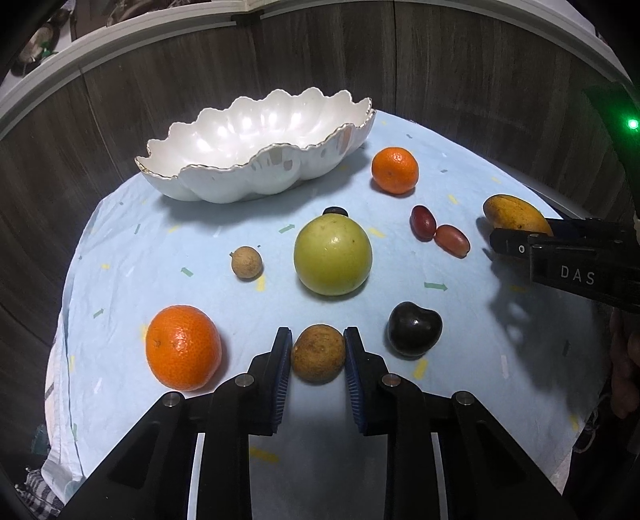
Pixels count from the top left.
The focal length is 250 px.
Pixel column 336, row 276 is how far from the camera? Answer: About 13.1 centimetres
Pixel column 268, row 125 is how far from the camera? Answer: About 33.2 centimetres
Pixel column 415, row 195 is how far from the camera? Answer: About 21.3 centimetres
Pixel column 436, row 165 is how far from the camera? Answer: About 24.8 centimetres
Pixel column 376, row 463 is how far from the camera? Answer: About 8.7 centimetres
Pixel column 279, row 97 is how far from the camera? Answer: About 32.1 centimetres
